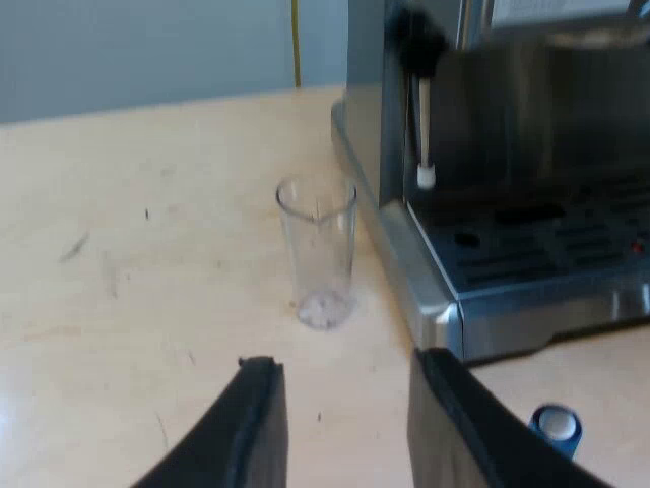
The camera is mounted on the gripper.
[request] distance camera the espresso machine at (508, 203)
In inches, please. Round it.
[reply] 19 inches
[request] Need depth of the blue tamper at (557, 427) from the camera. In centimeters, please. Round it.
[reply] 32 centimeters
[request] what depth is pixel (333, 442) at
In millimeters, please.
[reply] 390 millimeters
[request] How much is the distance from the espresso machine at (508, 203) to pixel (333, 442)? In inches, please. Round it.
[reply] 9 inches
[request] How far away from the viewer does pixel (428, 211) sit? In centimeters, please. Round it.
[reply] 47 centimeters
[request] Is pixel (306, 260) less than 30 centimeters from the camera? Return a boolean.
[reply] False
